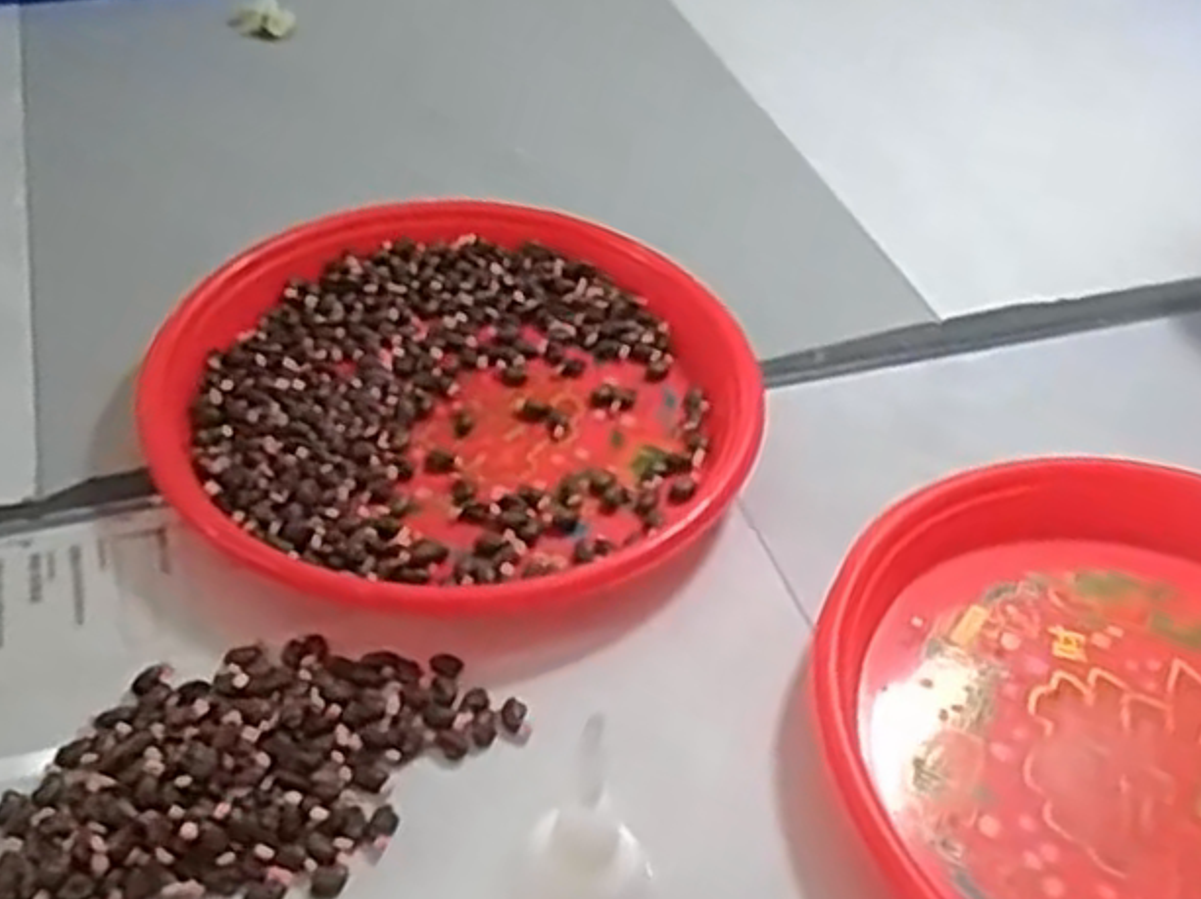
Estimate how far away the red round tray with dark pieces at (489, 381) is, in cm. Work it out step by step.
Endpoints: (135, 408), (766, 408)
True span ≈ 26.2 cm
Apparent span = 766 - 135 = 631 px
Focal length ≈ 1260 px
Depth = focal length · true span / apparent span = 1260 · 26.2 / 631 = 52.3 cm
